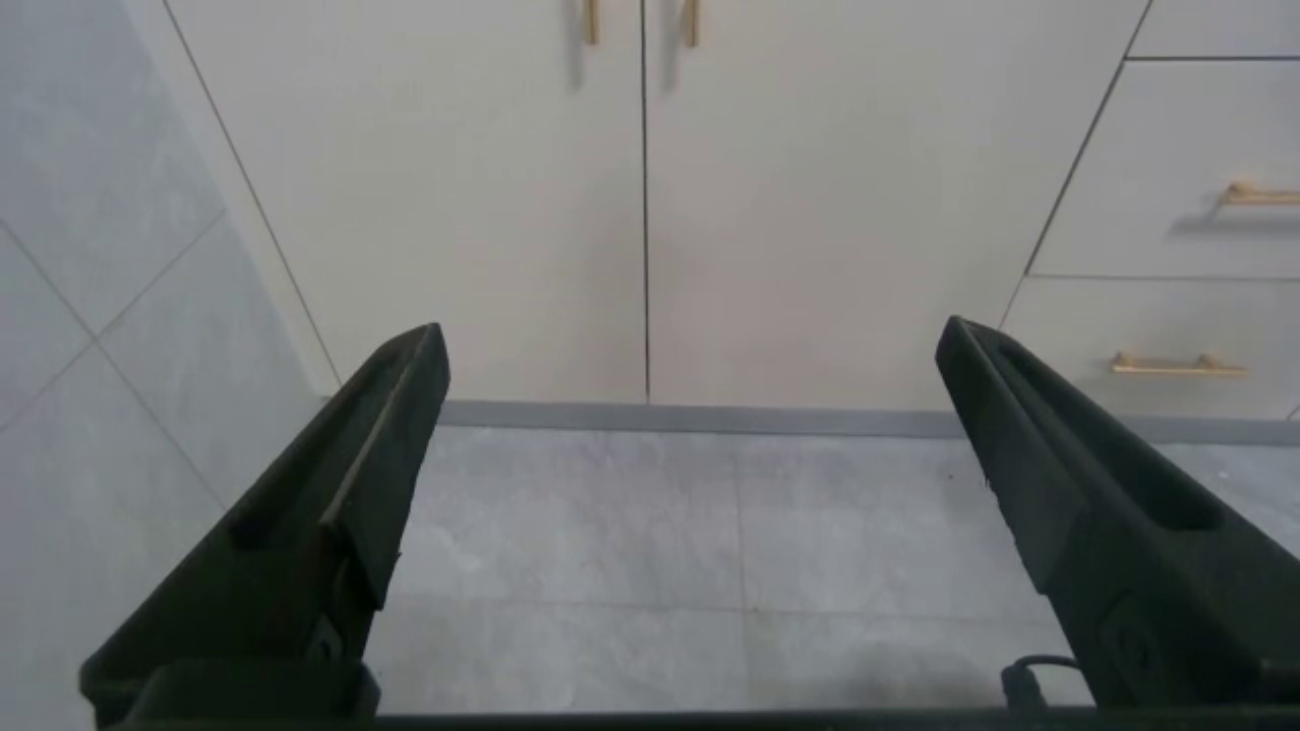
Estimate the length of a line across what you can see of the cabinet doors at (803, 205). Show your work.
Actual size ~ 42.2 cm
Opposite edges: (648, 205), (1053, 205)
Size in the image = 1053 - 648 = 405 px
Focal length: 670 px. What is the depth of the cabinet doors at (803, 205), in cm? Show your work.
Distance = focal length * actual size / size in the image = 670 * 42.2 / 405 = 69.8 cm
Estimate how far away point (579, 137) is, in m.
0.654
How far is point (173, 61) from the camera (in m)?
0.608
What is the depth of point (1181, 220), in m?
0.690
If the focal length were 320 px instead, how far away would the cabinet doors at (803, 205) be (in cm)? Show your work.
Distance = focal length * actual size / size in the image = 320 * 42.2 / 405 = 33.3 cm
